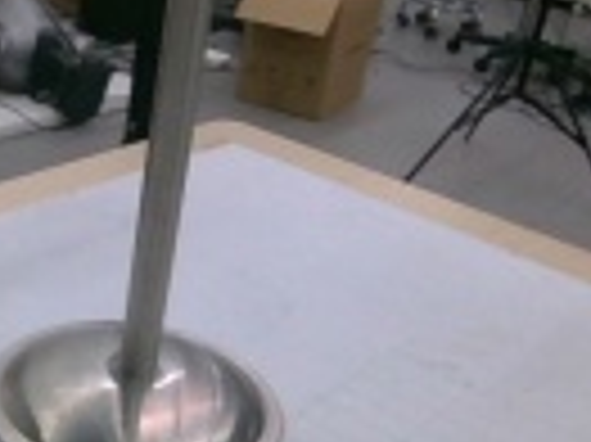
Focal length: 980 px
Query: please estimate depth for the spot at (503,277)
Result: That's 70.6cm.
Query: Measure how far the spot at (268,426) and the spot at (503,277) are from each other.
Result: Estimated: 27.7cm.
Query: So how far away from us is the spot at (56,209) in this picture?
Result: It's about 66.9cm away.
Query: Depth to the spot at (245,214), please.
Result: It's about 72.0cm away.
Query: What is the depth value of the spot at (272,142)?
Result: Roughly 91.3cm.
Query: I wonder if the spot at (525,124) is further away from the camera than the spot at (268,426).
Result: yes
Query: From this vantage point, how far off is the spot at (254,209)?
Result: Estimated at 73.5cm.
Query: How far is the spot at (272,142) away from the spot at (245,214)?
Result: 20.5cm
